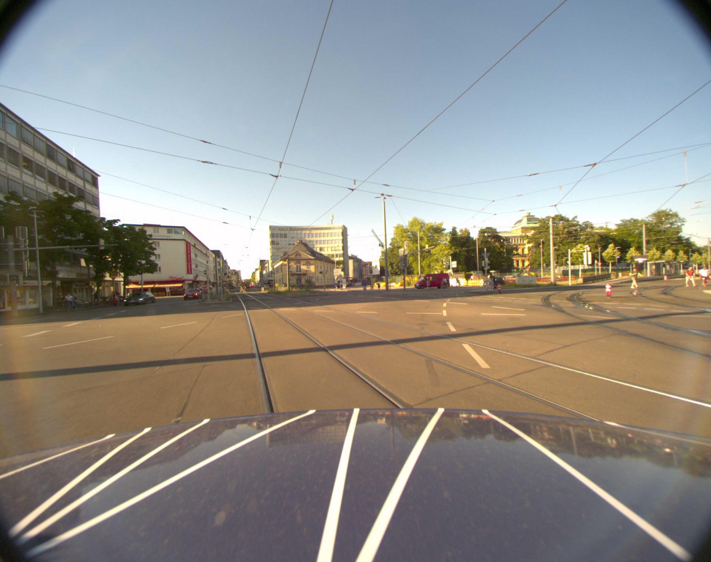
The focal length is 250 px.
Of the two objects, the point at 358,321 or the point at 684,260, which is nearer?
the point at 358,321

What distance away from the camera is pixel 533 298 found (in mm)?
17182

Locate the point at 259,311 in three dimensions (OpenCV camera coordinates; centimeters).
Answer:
(-591, 170, 1518)

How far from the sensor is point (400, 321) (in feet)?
33.1

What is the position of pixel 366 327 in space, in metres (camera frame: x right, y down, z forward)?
(0.34, 1.50, 8.54)

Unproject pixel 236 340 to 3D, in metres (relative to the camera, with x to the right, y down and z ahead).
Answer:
(-3.68, 1.72, 7.65)

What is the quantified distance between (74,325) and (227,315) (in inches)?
273

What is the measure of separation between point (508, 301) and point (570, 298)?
4.66 metres

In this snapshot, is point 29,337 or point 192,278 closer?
point 29,337

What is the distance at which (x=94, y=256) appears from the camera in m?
32.2

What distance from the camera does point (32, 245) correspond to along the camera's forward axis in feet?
73.0

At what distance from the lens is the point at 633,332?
22.2ft

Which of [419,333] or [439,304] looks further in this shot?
[439,304]

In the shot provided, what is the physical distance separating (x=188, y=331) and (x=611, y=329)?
547 inches

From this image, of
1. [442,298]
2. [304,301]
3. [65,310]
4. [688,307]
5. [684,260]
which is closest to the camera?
[688,307]

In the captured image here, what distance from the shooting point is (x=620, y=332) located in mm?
6888

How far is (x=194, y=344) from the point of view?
282 inches

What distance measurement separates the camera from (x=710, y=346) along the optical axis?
5358 mm

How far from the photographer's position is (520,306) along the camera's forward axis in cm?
1326

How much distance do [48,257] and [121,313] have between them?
12.9 metres

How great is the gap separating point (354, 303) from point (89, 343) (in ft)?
41.6

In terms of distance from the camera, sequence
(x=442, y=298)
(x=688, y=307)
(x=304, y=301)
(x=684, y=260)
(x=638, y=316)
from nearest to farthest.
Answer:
(x=638, y=316), (x=688, y=307), (x=442, y=298), (x=304, y=301), (x=684, y=260)

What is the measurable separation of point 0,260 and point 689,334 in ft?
124
